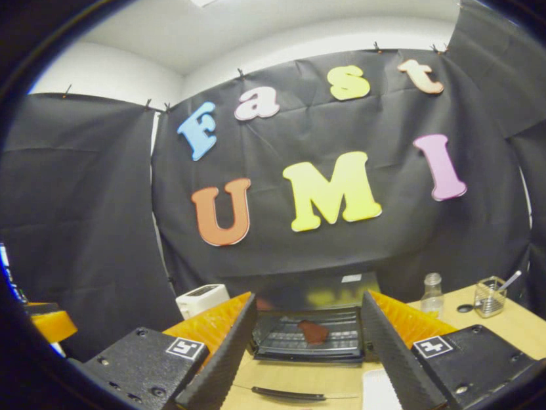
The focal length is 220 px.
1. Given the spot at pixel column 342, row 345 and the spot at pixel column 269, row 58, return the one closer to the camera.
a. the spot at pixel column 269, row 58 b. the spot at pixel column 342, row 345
b.
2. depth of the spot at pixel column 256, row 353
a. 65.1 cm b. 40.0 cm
b.
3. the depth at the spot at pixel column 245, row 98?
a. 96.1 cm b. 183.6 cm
a.
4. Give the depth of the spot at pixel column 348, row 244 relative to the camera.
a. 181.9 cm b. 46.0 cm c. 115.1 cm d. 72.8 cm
d.
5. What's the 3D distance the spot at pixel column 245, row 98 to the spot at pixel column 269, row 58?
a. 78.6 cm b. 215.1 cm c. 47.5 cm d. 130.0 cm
a.
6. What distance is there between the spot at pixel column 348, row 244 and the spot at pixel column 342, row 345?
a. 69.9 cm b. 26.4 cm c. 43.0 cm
c.
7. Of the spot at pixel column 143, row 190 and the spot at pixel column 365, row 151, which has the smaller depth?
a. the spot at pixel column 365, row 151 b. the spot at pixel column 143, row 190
a.
